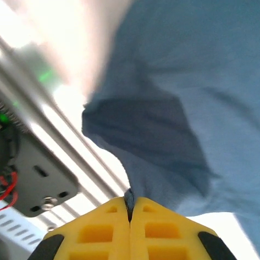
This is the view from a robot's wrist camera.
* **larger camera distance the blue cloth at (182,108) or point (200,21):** blue cloth at (182,108)
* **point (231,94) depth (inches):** 7.3
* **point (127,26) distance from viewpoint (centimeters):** 15.0
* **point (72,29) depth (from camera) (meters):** 0.144
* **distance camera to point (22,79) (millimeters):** 161
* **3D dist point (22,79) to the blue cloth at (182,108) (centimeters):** 13.2
